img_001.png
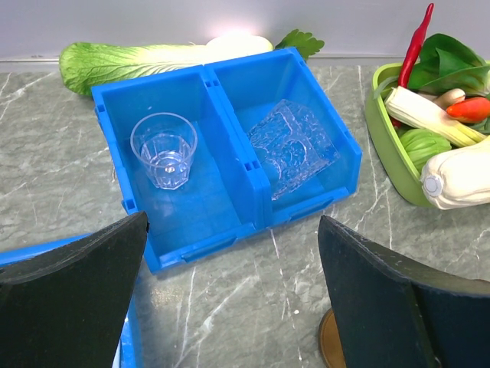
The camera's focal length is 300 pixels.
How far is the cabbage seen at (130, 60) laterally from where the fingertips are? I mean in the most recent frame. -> Around 6.8 inches to the left.
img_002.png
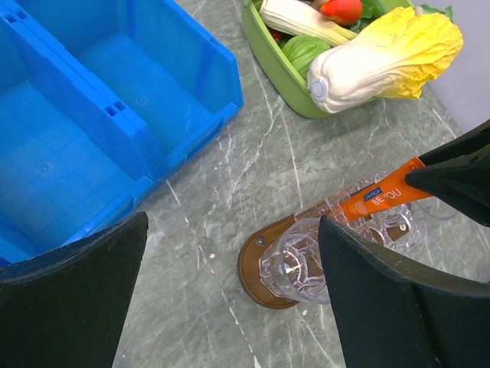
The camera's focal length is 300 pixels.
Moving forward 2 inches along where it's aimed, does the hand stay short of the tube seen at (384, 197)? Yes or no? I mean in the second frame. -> yes
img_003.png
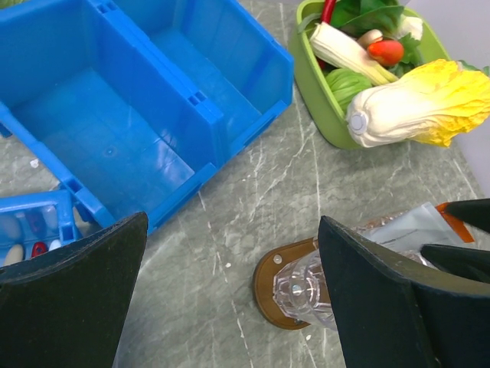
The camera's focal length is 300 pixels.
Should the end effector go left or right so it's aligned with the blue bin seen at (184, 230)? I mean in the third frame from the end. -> Should be left.
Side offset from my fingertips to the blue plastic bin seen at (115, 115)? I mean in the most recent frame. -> Around 6.5 inches to the left.
